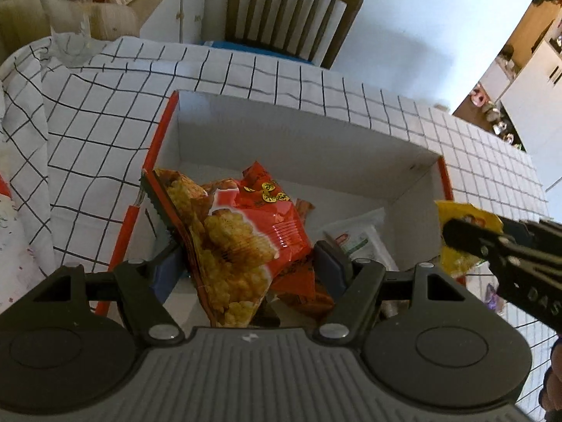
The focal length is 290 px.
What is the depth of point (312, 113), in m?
0.243
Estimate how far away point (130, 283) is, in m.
0.081
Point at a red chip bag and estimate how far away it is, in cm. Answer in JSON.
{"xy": [247, 230], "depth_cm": 12.3}
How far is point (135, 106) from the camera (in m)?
0.346
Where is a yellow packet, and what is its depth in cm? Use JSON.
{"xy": [457, 264], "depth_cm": 17.7}
